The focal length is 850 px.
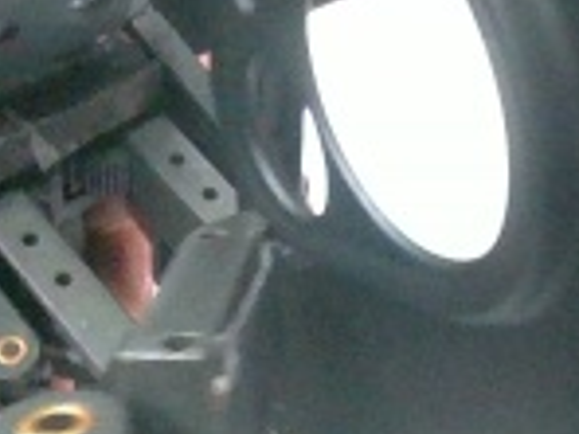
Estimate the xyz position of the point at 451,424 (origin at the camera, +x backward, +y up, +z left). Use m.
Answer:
(-0.108, -0.027, -0.021)

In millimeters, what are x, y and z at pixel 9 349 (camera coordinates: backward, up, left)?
(-154, -24, 49)

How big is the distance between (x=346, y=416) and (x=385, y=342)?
0.03 metres

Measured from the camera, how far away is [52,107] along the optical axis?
0.547 ft

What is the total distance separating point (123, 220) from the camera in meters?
0.19

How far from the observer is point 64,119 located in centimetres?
16.5

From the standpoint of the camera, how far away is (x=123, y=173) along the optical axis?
18.3 centimetres

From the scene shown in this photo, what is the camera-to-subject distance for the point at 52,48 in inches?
7.05

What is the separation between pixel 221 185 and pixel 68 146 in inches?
1.30

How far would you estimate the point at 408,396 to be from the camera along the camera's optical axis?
0.420ft

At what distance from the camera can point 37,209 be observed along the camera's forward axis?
6.54 inches

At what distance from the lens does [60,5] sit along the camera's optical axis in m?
0.17

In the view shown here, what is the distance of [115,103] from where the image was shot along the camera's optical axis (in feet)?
0.56

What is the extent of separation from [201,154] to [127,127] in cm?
1.6

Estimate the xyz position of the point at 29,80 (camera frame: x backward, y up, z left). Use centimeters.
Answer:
(-17.4, 2.7, 5.1)
